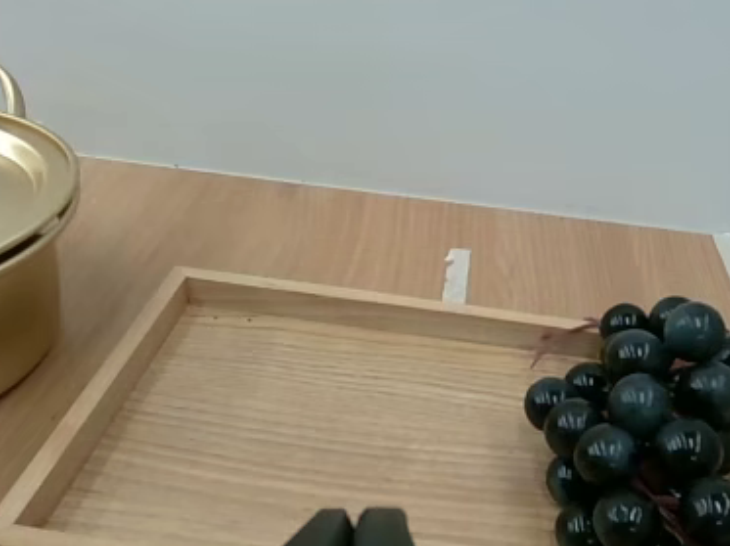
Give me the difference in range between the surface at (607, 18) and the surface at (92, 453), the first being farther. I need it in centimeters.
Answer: 13.1 centimetres
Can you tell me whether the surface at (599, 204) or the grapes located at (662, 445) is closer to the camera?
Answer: The grapes located at (662, 445)
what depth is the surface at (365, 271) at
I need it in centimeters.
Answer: 40.9 centimetres
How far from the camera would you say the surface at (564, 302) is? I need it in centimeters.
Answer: 39.2 centimetres
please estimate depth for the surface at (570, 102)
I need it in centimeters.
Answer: 43.8 centimetres
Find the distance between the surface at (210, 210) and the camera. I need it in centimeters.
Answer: 45.9 centimetres
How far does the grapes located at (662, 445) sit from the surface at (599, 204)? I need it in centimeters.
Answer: 26.7 centimetres
